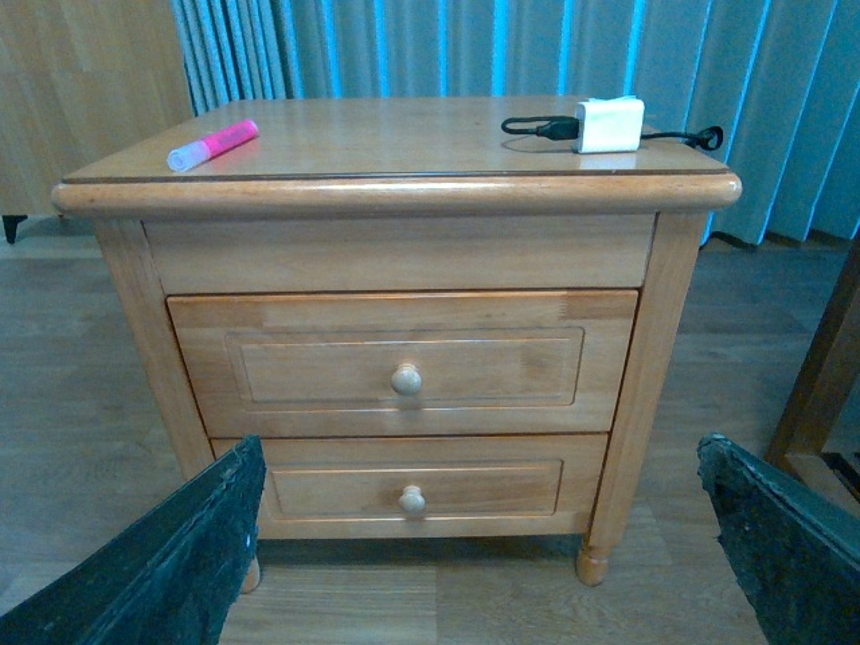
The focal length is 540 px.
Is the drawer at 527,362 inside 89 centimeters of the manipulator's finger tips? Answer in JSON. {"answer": true}
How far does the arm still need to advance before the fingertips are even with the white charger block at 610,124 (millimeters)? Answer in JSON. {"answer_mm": 355}
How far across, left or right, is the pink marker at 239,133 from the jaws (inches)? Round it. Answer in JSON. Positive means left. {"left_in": 7}
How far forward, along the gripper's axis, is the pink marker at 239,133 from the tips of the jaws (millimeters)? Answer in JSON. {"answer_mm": 396}
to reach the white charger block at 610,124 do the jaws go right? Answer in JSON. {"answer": true}
